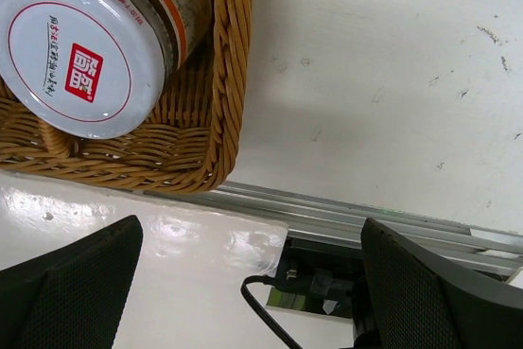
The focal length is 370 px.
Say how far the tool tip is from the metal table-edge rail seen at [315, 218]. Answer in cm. 16.9 cm
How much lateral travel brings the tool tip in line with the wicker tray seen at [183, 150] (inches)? Left: 1.8 in
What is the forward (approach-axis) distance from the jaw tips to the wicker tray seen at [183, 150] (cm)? 8.2 cm
